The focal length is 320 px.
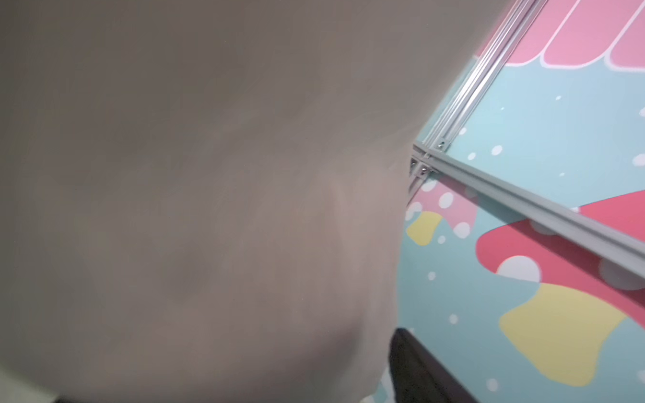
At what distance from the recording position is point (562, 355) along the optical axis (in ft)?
1.451

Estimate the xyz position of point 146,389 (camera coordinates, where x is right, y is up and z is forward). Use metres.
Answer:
(-0.048, -0.047, 0.084)

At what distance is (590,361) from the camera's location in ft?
1.377

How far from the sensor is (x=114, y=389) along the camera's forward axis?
76mm

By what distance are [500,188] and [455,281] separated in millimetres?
158

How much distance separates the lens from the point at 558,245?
49.1cm

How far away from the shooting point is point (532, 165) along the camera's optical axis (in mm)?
563

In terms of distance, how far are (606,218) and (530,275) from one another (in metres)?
0.107

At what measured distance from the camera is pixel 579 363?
0.428 meters

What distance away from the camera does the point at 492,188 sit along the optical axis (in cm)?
58.0

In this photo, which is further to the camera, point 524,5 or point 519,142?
point 524,5

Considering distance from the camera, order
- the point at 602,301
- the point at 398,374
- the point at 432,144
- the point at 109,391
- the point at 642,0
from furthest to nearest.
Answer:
the point at 432,144
the point at 642,0
the point at 602,301
the point at 398,374
the point at 109,391

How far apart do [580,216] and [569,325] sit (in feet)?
0.399

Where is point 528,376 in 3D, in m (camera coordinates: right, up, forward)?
(0.243, -0.195, 0.460)

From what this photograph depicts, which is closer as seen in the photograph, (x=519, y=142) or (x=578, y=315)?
(x=578, y=315)

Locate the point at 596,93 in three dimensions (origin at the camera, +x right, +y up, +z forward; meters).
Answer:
(0.383, 0.147, 0.525)

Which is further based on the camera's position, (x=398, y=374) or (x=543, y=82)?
(x=543, y=82)

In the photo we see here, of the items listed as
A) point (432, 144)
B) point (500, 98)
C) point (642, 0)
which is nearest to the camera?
point (642, 0)

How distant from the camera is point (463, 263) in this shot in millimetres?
600

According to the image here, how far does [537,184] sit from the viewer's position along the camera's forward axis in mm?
546

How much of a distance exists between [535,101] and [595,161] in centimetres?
15.1

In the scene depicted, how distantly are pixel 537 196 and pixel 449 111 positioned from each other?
280mm

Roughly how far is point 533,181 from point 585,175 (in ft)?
0.211
